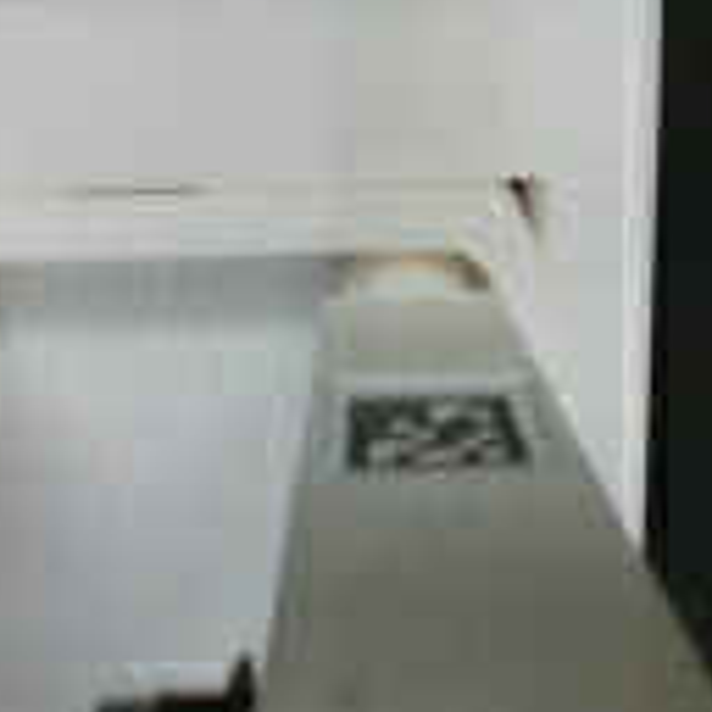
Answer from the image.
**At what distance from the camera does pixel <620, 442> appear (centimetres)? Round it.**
around 17 cm

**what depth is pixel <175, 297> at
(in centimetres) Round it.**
around 19 cm

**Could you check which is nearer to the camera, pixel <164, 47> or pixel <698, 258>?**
pixel <164, 47>

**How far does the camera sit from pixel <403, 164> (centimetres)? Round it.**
around 16 cm

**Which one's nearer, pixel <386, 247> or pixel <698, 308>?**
pixel <386, 247>

